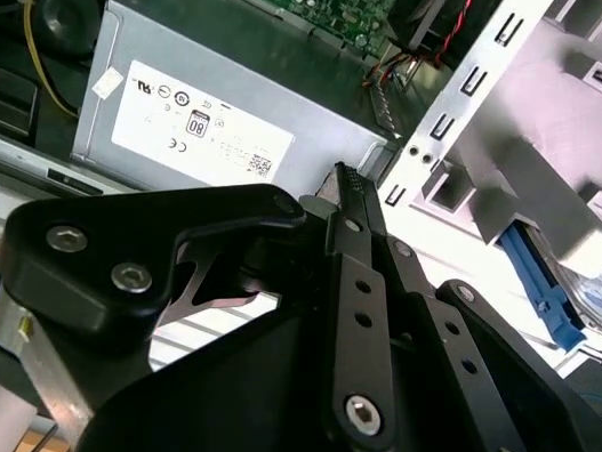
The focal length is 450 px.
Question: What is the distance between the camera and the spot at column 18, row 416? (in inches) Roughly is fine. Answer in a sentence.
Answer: The spot at column 18, row 416 is at a depth of 16 in.

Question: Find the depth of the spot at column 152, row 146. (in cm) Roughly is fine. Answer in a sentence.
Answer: The distance between the lens and the spot at column 152, row 146 is 22 cm.

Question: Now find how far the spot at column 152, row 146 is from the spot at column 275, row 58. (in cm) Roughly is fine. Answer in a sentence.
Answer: Measured point to point, the spot at column 275, row 58 and the spot at column 152, row 146 are 8 cm apart.

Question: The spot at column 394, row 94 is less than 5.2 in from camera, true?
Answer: No

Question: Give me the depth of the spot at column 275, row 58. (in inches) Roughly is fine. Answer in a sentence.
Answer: Along the camera's viewing axis, the spot at column 275, row 58 is 9 in out.

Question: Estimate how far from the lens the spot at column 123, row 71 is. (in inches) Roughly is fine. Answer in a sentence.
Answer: The spot at column 123, row 71 has a depth from the camera of 8 in.

